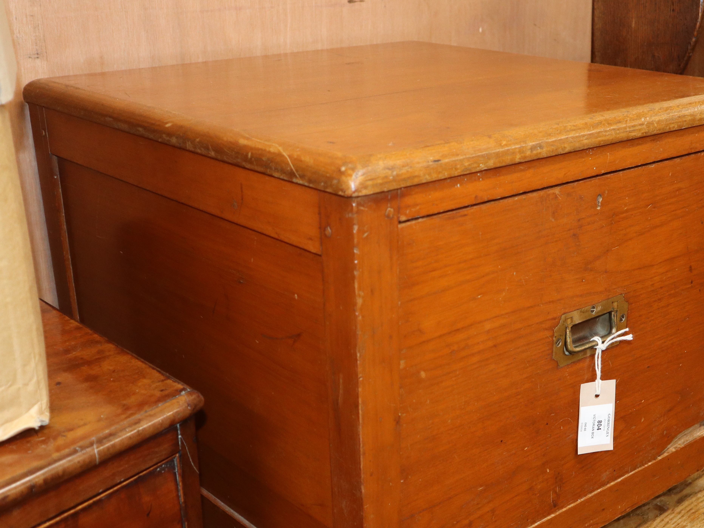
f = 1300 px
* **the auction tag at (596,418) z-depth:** 4.6 ft
